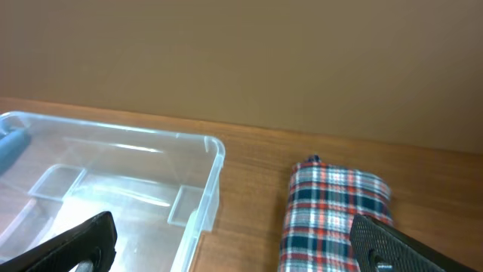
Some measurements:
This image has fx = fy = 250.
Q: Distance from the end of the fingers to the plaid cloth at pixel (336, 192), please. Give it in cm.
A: 31.1
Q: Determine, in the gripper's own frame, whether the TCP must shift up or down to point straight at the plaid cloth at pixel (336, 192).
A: down
